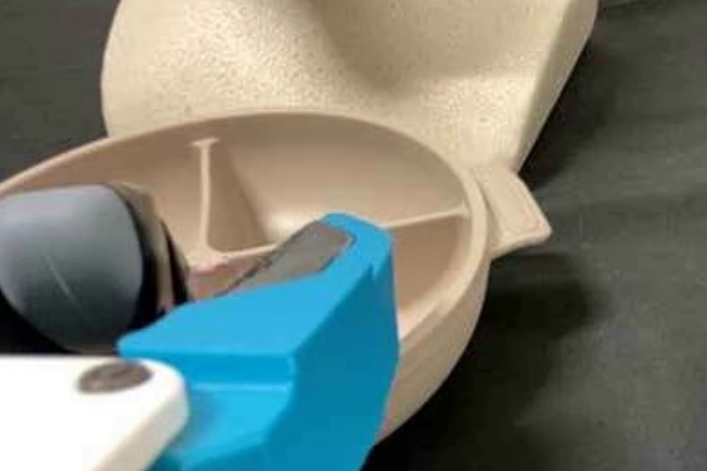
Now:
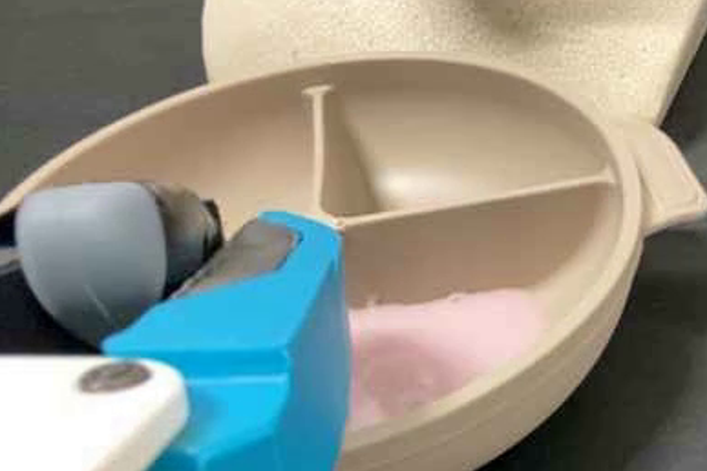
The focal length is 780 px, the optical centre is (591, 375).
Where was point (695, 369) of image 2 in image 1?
[547, 368]
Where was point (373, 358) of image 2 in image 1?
hidden
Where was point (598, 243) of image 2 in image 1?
[455, 264]
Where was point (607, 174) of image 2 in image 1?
[462, 207]
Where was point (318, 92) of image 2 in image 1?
[205, 144]
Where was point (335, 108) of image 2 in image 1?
[222, 158]
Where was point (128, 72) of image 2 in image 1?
[30, 134]
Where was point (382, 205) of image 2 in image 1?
[270, 242]
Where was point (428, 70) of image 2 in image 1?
[304, 122]
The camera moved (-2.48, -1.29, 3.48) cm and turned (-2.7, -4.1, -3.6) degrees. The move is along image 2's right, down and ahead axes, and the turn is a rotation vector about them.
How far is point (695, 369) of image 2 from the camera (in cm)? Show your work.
In image 1: (547, 368)
Lens distortion: small
Without the rotation = (547, 368) rotated by (2.7, 4.1, 3.6) degrees = (604, 330)
Parallax in x = 604 - 695 = -91 px
Pixels from centre = 604 - 591 = 13 px
Depth = (focal length · move right - pixels from centre · move ahead) / parallax = (780 · (-2.48) - 13 · 3.48) / (-91) = (-1934.4 - 45.24) / (-91) = -1979.64 / (-91) = 21.8 cm
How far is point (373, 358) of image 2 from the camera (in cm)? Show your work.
In image 1: hidden, so can't triangulate
Depth by eye ≈ 21.5 cm
